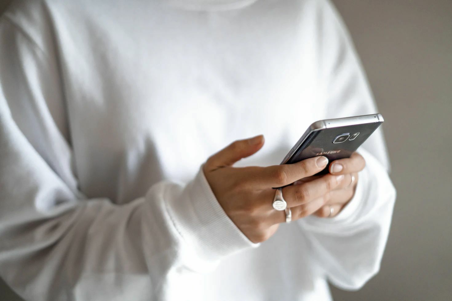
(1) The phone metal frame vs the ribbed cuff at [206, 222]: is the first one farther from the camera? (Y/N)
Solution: N
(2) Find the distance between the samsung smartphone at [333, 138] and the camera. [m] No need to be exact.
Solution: 0.35 meters
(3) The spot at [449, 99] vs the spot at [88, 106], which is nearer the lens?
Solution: the spot at [88, 106]
